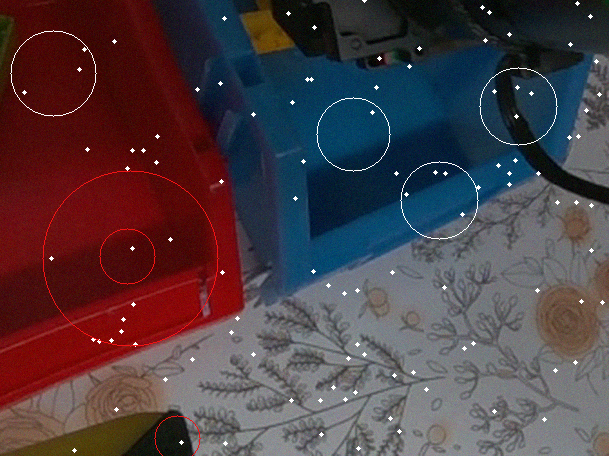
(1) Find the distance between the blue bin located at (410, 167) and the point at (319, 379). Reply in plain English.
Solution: That's roughly 0.116 meters.
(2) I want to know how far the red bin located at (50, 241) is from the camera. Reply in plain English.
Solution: I'd say 0.310 meters.
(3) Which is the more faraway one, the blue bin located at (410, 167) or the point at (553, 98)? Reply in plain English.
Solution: the blue bin located at (410, 167)
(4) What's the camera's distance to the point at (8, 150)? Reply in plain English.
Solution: It's roughly 0.316 meters from the lens.
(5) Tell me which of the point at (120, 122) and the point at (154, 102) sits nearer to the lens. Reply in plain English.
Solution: It looks like the point at (154, 102) is nearer.
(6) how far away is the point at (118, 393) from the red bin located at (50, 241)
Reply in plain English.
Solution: Close to 0.069 meters.
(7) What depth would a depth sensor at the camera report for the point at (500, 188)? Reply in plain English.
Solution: Close to 0.316 meters.
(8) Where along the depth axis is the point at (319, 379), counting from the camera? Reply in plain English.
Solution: It's about 0.324 meters away.
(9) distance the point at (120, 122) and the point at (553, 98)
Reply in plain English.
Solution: Estimated: 0.195 meters.
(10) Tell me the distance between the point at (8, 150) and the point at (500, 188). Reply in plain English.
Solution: My estimate is 0.214 meters.
